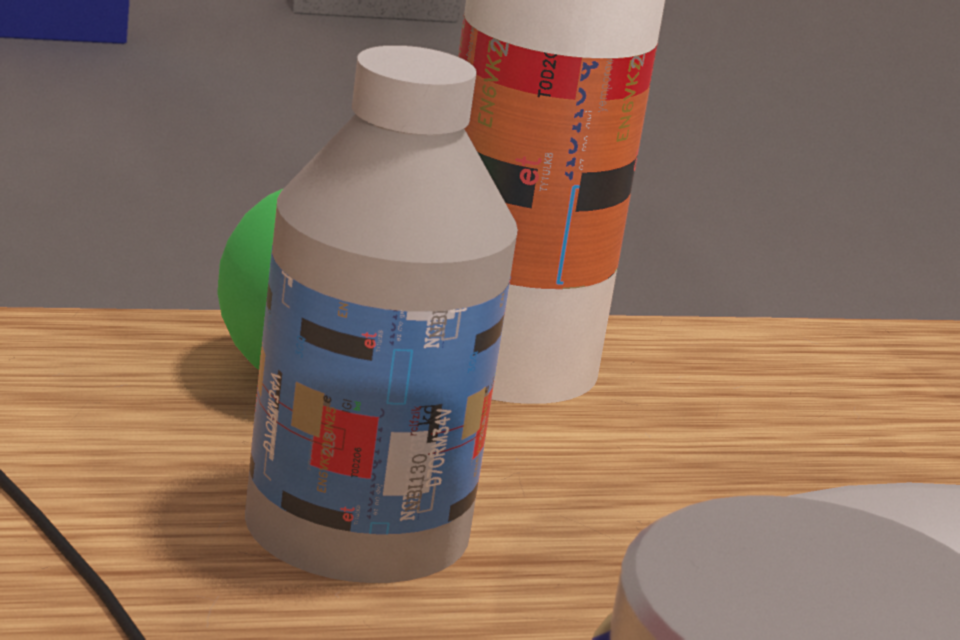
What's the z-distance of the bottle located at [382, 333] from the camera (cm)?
51.2 centimeters.
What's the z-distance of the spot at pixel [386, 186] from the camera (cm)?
50.8 centimeters.
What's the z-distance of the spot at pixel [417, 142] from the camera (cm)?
51.0 centimeters.
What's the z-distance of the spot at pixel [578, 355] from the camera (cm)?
65.4 centimeters.
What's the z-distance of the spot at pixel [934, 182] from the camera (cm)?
299.0 centimeters.
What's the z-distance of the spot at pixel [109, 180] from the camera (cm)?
255.6 centimeters.
